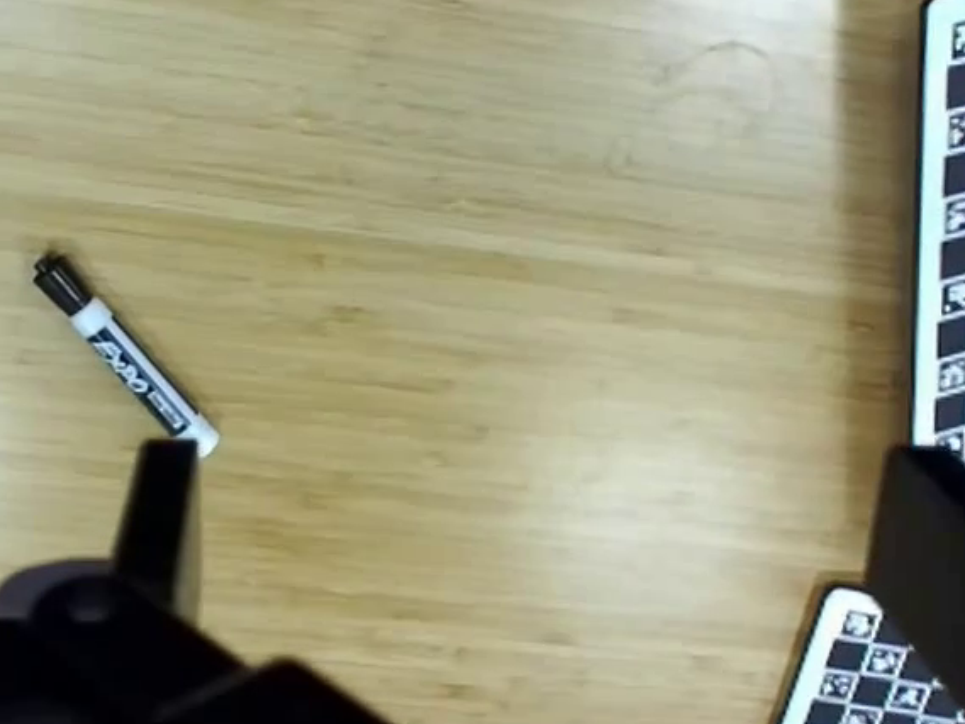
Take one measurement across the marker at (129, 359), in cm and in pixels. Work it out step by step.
Actual size ~ 12.3 cm
Edge pixels: (41, 260), (211, 452)
Apparent size = sqrt((211 - 41)**2 + (452 - 260)**2) = 256 px
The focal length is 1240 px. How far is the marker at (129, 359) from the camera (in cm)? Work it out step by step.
Depth = focal length * actual size / apparent size = 1240 * 12.3 / 256 = 59.6 cm
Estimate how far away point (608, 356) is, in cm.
61.7
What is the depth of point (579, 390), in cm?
62.3
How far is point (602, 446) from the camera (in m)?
0.635
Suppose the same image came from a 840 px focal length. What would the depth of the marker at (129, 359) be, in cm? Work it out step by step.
Depth = focal length * actual size / apparent size = 840 * 12.3 / 256 = 40.4 cm
